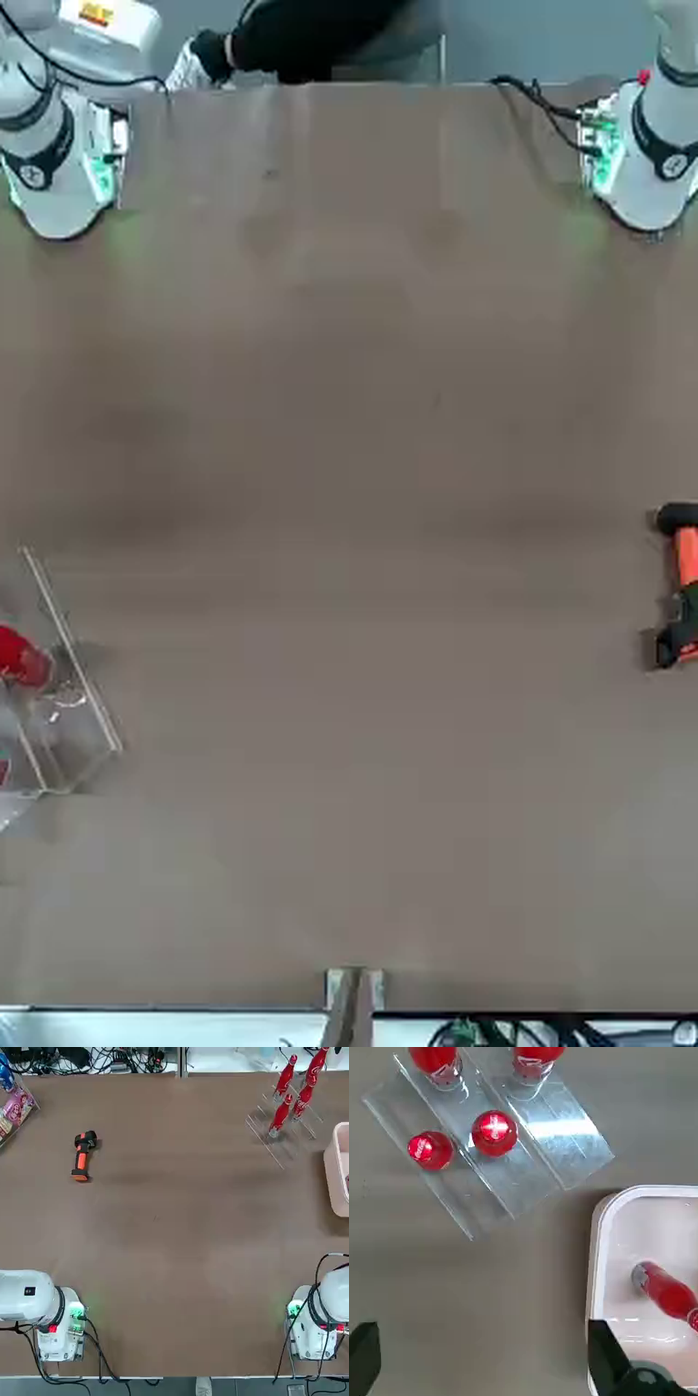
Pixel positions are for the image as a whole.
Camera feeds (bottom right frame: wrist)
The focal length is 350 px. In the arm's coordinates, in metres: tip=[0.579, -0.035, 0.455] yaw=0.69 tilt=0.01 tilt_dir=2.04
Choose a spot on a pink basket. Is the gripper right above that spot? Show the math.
Pink basket: at (604, 1253)
Where the gripper would land: (501, 1204)
Error right in the image ≈ 0.137 m
Error up in the image ≈ -0.049 m
Image right, in the arm's axes = (cos(yaw), sin(yaw)) = (cos(0.69), sin(0.69)) = (0.771, 0.637)
Image up, in the arm's axes = (-sin(yaw), cos(yaw)) = (-0.637, 0.771)
Move = error right × image right + error up × image up = 0.137 × (0.771, 0.637) + (-0.049) × (-0.637, 0.771) = (0.137, 0.049) m
Goal = tip + move = (0.579, -0.035) + (0.137, 0.049) = (0.716, 0.014) m
Distance to move = √(0.137² + 0.049²) = 0.145 m
Lined up (within 0.02 m)? 0.145 ≥ 0.02, so no
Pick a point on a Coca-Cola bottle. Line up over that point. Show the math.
Coca-Cola bottle: at (672, 1296)
Where the gripper would land: (501, 1204)
Error right in the image ≈ 0.242 m
Error up in the image ≈ -0.120 m
Image right, in the arm's axes = (cos(yaw), sin(yaw)) = (cos(0.69), sin(0.69)) = (0.771, 0.637)
Image up, in the arm's axes = (-sin(yaw), cos(yaw)) = (-0.637, 0.771)
Move = error right × image right + error up × image up = 0.242 × (0.771, 0.637) + (-0.120) × (-0.637, 0.771) = (0.263, 0.062) m
Goal = tip + move = (0.579, -0.035) + (0.263, 0.062) = (0.842, 0.027) m
Distance to move = √(0.263² + 0.062²) = 0.270 m
Lined up to begin with (within 0.02 m)? 0.270 ≥ 0.02, so no
